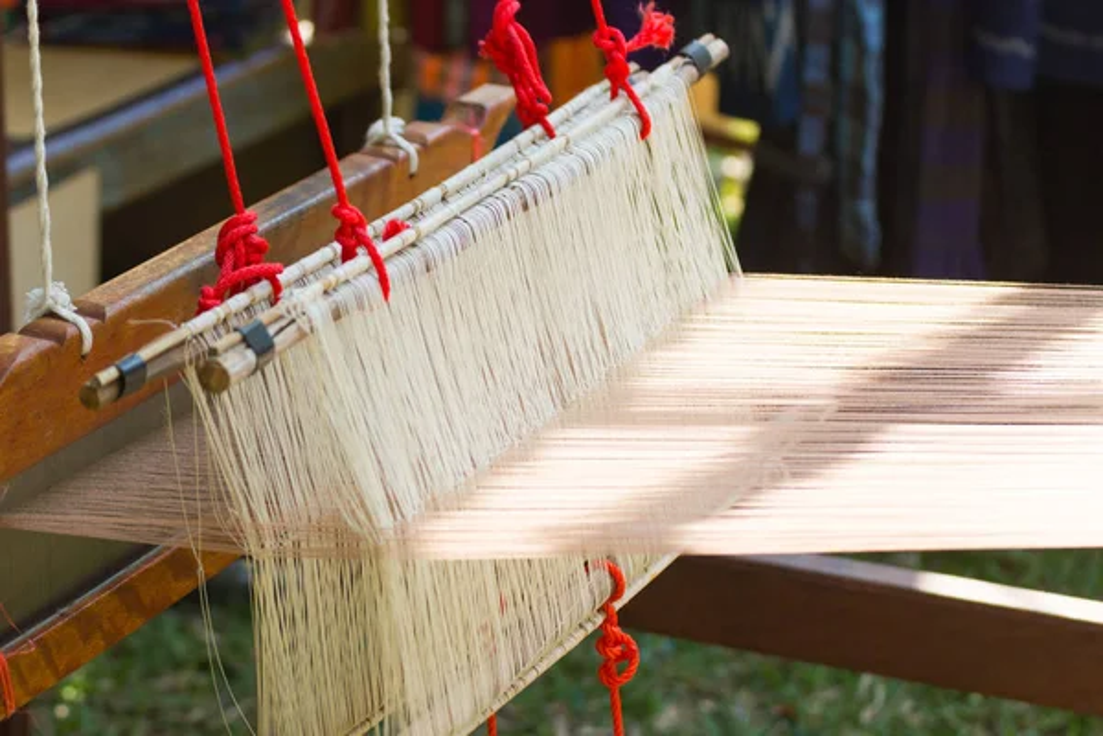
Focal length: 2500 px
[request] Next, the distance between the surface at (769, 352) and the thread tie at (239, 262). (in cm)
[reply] 43.3 centimeters
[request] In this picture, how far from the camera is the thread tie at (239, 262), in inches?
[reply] 67.8 inches
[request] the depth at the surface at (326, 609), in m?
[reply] 1.717 meters
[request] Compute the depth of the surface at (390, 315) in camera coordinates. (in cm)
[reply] 170.4 centimeters
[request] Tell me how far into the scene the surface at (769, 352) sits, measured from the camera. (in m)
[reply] 1.919 meters
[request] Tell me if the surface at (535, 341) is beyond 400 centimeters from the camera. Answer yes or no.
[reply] no
